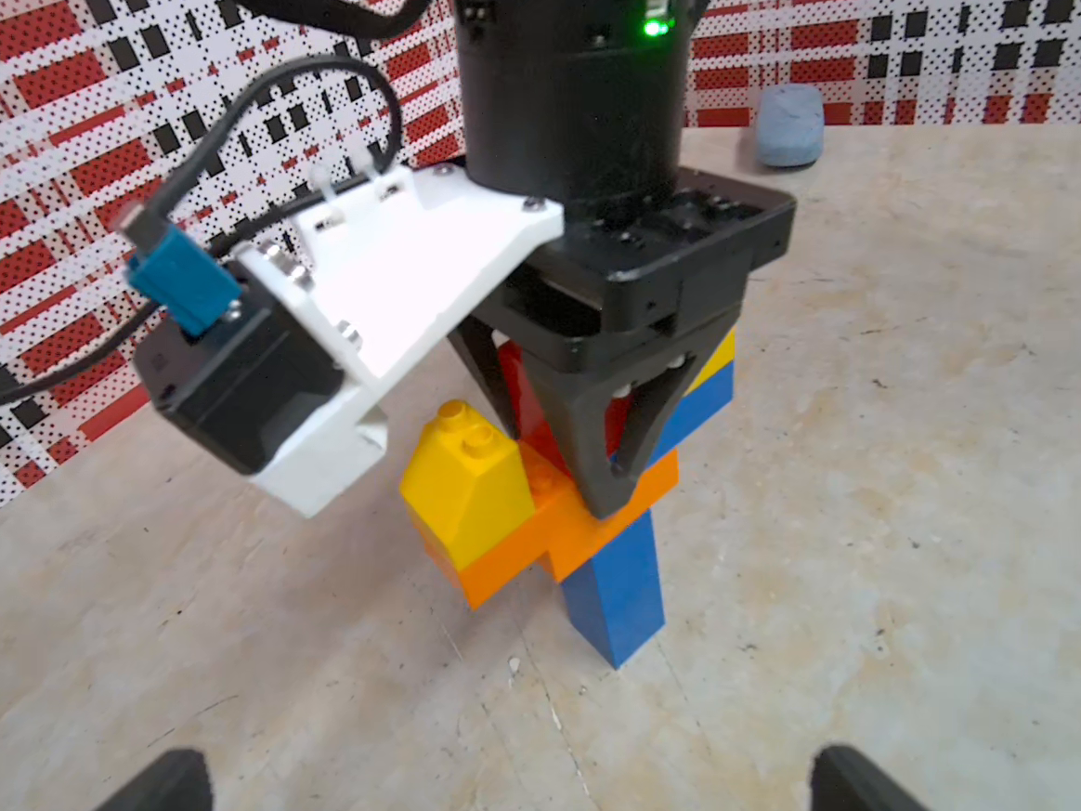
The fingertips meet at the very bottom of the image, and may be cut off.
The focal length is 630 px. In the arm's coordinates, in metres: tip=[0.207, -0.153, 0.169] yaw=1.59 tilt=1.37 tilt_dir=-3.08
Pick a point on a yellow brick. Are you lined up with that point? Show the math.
Yellow brick: pixel (465, 488)
Where the gripper would land if lowered straight down: below the picture
Offset right in the picture: about -0.016 m
Offset up in the picture: about 0.087 m
Picture right, in the arm's axes = (cos(yaw), sin(yaw)) = (cos(1.59), sin(1.59)) = (-0.019, 1.000)
Picture up, in the arm's axes = (-sin(yaw), cos(yaw)) = (-1.000, -0.019)
Move = offset right * picture right + offset up * picture up = -0.016 * (-0.019, 1.000) + 0.087 * (-1.000, -0.019) = (-0.087, -0.018) m
Goal = tip + move = (0.207, -0.153) + (-0.087, -0.018) = (0.120, -0.171) m
Distance to move = sqrt((-0.087)^2 + (-0.018)^2) = 0.089 m
Lined up (within 0.02 m)? 0.089 >= 0.02, so no
